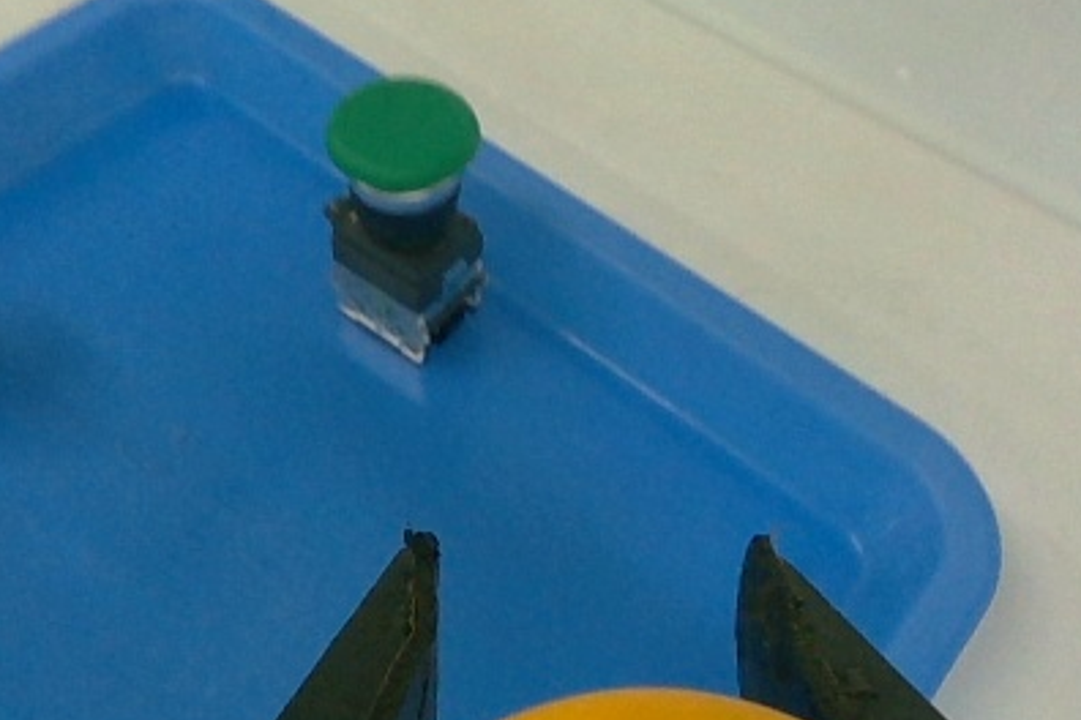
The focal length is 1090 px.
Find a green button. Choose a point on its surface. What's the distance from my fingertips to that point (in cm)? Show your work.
Where the fingertips would meet: pixel (574, 585), depth ≈ 10.1 cm
Green button: pixel (405, 135), depth ≈ 26.3 cm
Ahead = object depth - fingertip depth = 26.3 - 10.1 = 16.2 cm
Right of the fingertips ≈ -2.7 cm
Down from the fingertips ≈ -7.2 cm
Straight-line distance = √(ahead² + right² + down²) = √(16.2² + (-2.7)² + (-7.2)²) = 17.9 cm
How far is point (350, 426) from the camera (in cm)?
30.1
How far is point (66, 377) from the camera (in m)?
0.307
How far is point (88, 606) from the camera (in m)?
0.268
